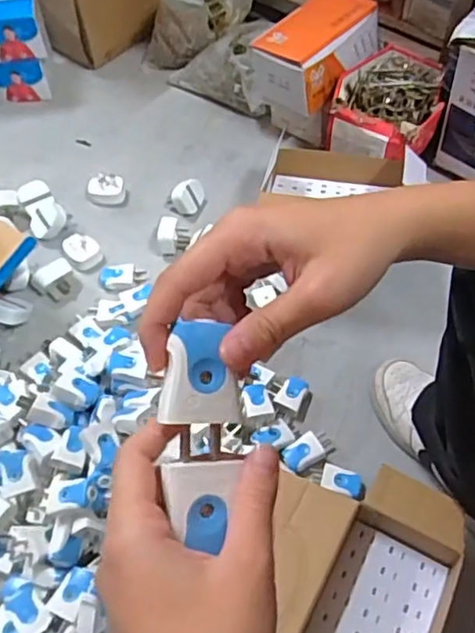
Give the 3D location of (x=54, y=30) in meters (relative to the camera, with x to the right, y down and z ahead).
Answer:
(-0.304, -0.493, 1.105)

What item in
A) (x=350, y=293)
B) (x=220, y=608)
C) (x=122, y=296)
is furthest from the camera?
(x=122, y=296)

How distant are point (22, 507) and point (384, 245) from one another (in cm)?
53.5

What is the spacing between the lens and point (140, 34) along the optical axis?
1.160 meters

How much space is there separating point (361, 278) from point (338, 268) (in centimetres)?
1.1

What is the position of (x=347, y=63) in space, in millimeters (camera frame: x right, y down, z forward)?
(172, -387, 925)

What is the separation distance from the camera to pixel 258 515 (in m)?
0.240

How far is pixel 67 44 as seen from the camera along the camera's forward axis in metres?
1.102

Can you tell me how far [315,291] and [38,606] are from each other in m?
0.503

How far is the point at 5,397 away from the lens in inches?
27.93

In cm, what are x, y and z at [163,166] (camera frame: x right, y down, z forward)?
(-10.6, -23.2, 97.4)

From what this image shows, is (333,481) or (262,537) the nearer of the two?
(262,537)

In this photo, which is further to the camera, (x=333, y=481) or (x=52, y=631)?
(x=333, y=481)

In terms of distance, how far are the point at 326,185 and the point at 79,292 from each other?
0.379m

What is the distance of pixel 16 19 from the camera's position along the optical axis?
97.5 cm

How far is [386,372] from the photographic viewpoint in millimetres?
718

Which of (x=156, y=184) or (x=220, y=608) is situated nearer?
(x=220, y=608)

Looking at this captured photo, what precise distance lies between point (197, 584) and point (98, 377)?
53.4 cm

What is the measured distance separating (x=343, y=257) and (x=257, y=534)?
0.112 m

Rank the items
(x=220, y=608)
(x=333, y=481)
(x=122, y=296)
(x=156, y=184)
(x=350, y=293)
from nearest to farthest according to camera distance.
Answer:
(x=220, y=608) < (x=350, y=293) < (x=333, y=481) < (x=122, y=296) < (x=156, y=184)

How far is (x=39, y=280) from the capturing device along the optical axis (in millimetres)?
838

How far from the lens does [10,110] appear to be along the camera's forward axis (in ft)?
3.485

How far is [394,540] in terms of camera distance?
0.628 m
